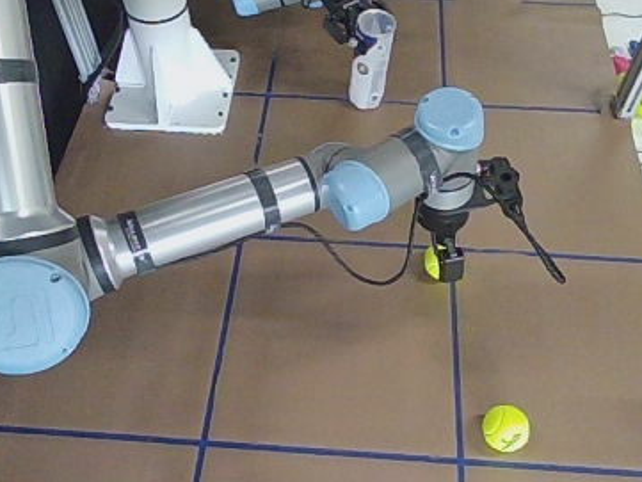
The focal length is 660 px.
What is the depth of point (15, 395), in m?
1.067
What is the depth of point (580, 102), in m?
1.468
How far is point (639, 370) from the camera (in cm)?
109.4
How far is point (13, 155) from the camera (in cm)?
58.7
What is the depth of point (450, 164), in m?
0.739
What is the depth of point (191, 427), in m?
1.035
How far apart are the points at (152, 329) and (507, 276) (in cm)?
64.3
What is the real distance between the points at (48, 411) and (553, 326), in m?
0.855
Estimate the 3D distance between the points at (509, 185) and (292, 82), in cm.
79.2
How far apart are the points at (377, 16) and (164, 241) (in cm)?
77.4
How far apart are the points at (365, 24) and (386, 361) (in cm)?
67.5
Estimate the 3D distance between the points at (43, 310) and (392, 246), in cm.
75.2
